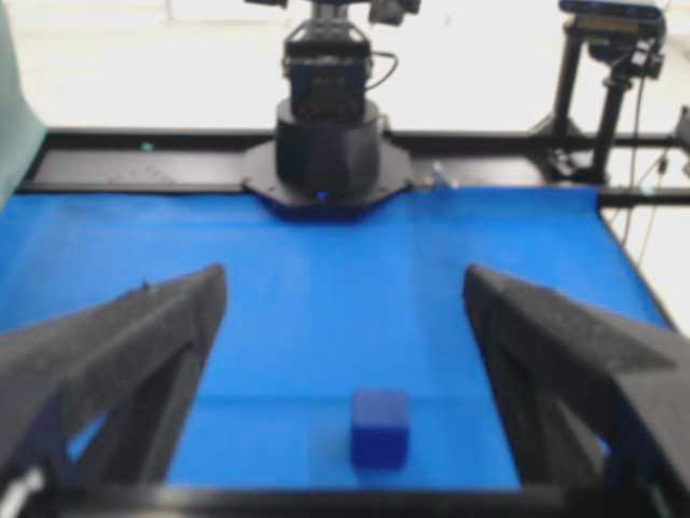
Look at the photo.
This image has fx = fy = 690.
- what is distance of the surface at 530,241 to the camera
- around 29.0 inches
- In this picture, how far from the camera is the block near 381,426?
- around 18.0 inches
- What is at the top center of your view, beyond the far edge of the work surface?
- A black robotic equipment base
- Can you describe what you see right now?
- Between my two dark gripper fingers I see a small block on a blue surface, with the black base of some robotic equipment and a dark metal frame at the far edge.
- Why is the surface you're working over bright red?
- The surface isn't red; it's blue.
